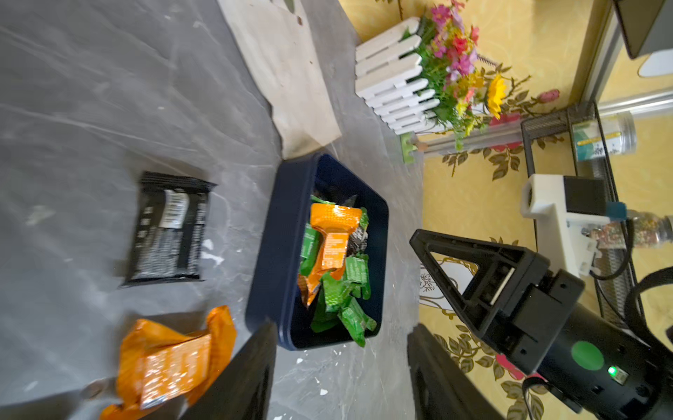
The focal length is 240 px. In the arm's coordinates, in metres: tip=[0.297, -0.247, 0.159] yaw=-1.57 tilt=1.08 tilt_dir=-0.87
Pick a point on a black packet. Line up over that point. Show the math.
Black packet: pixel (164, 258)
Spot straight below the gripper: (176, 289)
Gap right in the image ≈ -0.015 m
Gap up in the image ≈ 0.024 m
Image right, in the arm's axes = (cos(yaw), sin(yaw)) = (cos(-1.57), sin(-1.57)) = (0.001, -1.000)
Image up, in the arm's axes = (-sin(yaw), cos(yaw)) = (1.000, 0.001)
Move = gap right × image right + gap up × image up = -0.015 × (0.001, -1.000) + 0.024 × (1.000, 0.001) = (0.024, 0.015) m
New position = tip + move = (0.297, -0.247) + (0.024, 0.015) = (0.321, -0.232) m
Length of the move = √(0.024² + 0.015²) = 0.028 m
Lined up already (within 0.02 m)? 0.028 ≥ 0.02, so no
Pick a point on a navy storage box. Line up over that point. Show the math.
Navy storage box: pixel (274, 307)
Spot straight below the gripper: (176, 289)
Gap right in the image ≈ 0.064 m
Gap up in the image ≈ -0.020 m
Image right, in the arm's axes = (cos(yaw), sin(yaw)) = (cos(-1.57), sin(-1.57)) = (0.001, -1.000)
Image up, in the arm's axes = (-sin(yaw), cos(yaw)) = (1.000, 0.001)
Move = gap right × image right + gap up × image up = 0.064 × (0.001, -1.000) + (-0.020) × (1.000, 0.001) = (-0.020, -0.064) m
New position = tip + move = (0.297, -0.247) + (-0.020, -0.064) = (0.277, -0.311) m
Length of the move = √((-0.020)² + (-0.064)²) = 0.067 m
Lined up already (within 0.02 m)? 0.067 ≥ 0.02, so no
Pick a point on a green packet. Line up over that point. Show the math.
Green packet: pixel (356, 321)
Spot straight below the gripper: (176, 289)
Gap right in the image ≈ 0.172 m
Gap up in the image ≈ -0.056 m
Image right, in the arm's axes = (cos(yaw), sin(yaw)) = (cos(-1.57), sin(-1.57)) = (0.001, -1.000)
Image up, in the arm's axes = (-sin(yaw), cos(yaw)) = (1.000, 0.001)
Move = gap right × image right + gap up × image up = 0.172 × (0.001, -1.000) + (-0.056) × (1.000, 0.001) = (-0.056, -0.172) m
New position = tip + move = (0.297, -0.247) + (-0.056, -0.172) = (0.241, -0.419) m
Length of the move = √((-0.056)² + (-0.172)²) = 0.181 m
Lined up already (within 0.02 m)? 0.181 ≥ 0.02, so no
